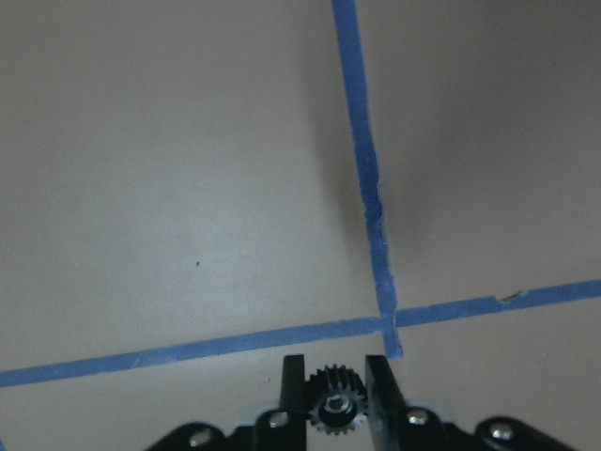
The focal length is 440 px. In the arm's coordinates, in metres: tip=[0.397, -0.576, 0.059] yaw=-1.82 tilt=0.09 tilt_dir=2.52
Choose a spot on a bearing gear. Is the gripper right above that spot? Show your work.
Bearing gear: pixel (334, 392)
Where the gripper would land: (334, 382)
Offset right in the image ≈ 0.000 m
Offset up in the image ≈ 0.008 m (measured parallel to the ground, though from here the point appears below the landing spot)
Image right, in the arm's axes = (cos(yaw), sin(yaw)) = (cos(-1.82), sin(-1.82)) = (-0.247, -0.969)
Image up, in the arm's axes = (-sin(yaw), cos(yaw)) = (0.969, -0.247)
Move = offset right × image right + offset up × image up = 0.000 × (-0.247, -0.969) + 0.008 × (0.969, -0.247) = (0.008, -0.002) m
New position = tip + move = (0.397, -0.576) + (0.008, -0.002) = (0.405, -0.578) m
Length of the move = √(0.008² + (-0.002)²) = 0.008 m
Lined up (within 0.02 m)? 0.008 < 0.02, so yes
